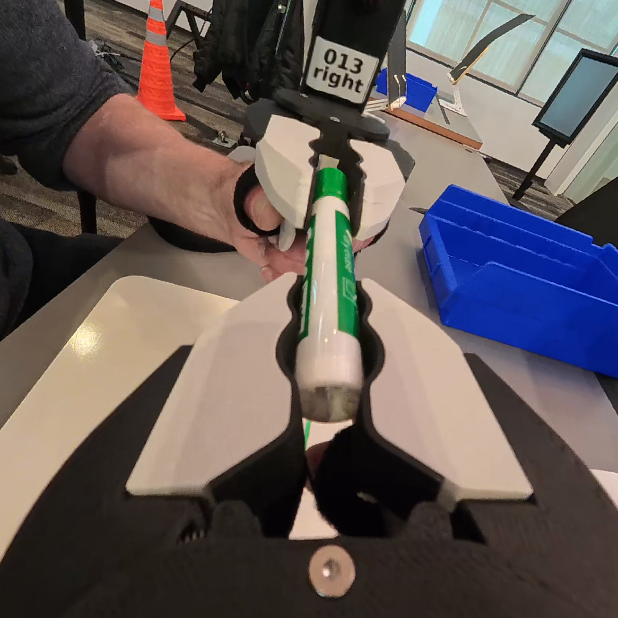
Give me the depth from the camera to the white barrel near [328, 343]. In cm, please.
About 9.4 cm from the camera.
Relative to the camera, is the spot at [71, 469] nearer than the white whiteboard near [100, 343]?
yep
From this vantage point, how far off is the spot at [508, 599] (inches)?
It's 1.8 in away.
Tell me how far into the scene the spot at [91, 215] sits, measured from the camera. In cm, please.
The depth is 82.4 cm.
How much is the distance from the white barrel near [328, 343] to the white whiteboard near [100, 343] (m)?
My estimate is 0.258 m.
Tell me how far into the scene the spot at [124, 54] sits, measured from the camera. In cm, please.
The depth is 348.3 cm.
